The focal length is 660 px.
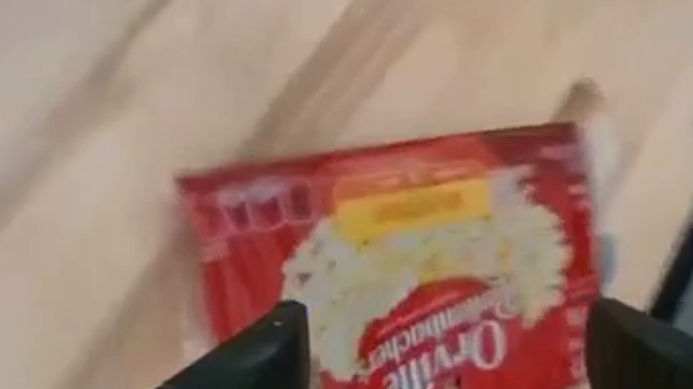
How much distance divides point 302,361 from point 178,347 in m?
0.12

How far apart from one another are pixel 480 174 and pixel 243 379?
17.4 centimetres

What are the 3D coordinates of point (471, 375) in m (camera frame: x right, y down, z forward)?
(0.045, 0.064, 0.230)

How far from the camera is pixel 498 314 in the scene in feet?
0.77

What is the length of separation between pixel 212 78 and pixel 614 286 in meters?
0.19

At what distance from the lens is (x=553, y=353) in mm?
243

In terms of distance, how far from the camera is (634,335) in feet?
0.28

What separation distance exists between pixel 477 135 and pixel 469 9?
5.4 centimetres

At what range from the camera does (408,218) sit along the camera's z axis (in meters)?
0.22

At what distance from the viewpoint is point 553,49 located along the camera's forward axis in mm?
273

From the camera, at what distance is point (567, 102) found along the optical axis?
0.27 metres

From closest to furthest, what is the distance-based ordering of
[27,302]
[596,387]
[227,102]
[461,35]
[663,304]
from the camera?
1. [596,387]
2. [27,302]
3. [227,102]
4. [461,35]
5. [663,304]

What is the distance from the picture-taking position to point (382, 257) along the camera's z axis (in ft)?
0.72

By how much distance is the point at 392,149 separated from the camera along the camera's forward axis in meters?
0.22

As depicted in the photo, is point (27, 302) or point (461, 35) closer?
point (27, 302)

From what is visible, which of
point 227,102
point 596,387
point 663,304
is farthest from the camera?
point 663,304

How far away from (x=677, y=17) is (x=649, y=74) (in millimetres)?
37

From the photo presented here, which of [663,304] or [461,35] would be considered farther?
[663,304]

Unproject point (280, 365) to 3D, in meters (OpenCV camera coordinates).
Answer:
(-0.008, 0.022, 0.084)

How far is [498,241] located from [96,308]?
13.5 centimetres

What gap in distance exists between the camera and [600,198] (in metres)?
0.28

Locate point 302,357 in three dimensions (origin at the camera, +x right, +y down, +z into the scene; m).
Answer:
(-0.006, 0.024, 0.097)

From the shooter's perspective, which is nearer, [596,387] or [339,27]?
[596,387]
